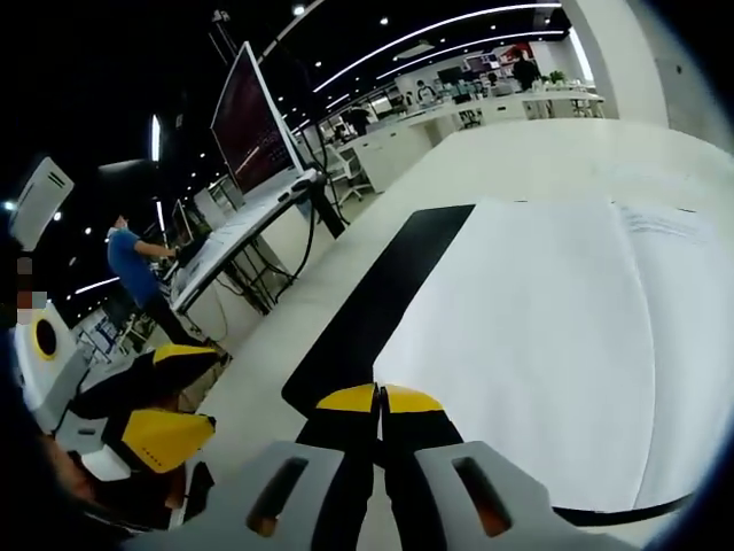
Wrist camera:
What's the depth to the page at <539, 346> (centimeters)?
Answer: It's 13.1 centimeters away.
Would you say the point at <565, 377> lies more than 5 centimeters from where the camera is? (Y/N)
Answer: Y.
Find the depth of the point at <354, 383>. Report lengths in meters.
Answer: Maybe 0.184 meters.
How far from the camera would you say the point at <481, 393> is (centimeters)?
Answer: 13.0 centimeters from the camera.
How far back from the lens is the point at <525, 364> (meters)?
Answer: Maybe 0.127 meters.
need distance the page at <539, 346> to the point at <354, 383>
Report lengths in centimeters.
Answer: I get 14.3 centimeters.
